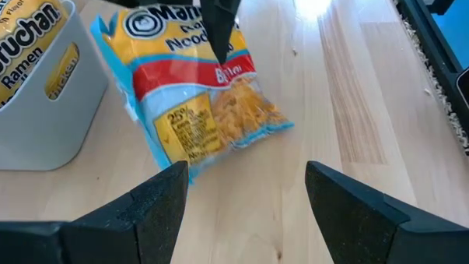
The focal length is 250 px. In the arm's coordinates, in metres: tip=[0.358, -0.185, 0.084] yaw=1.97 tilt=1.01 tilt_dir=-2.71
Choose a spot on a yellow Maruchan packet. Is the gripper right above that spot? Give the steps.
Yellow Maruchan packet: pixel (12, 40)
Spot straight below the gripper: (242, 228)
Error right in the image ≈ -0.149 m
Error up in the image ≈ 0.092 m
Image right, in the arm's axes = (cos(yaw), sin(yaw)) = (cos(1.97), sin(1.97)) = (-0.389, 0.921)
Image up, in the arm's axes = (-sin(yaw), cos(yaw)) = (-0.921, -0.389)
Move = error right × image right + error up × image up = -0.149 × (-0.389, 0.921) + 0.092 × (-0.921, -0.389) = (-0.027, -0.173) m
New position = tip + move = (0.358, -0.185) + (-0.027, -0.173) = (0.331, -0.358) m
Length of the move = √((-0.027)² + (-0.173)²) = 0.175 m
Lined up (within 0.02 m)? 0.175 ≥ 0.02, so no
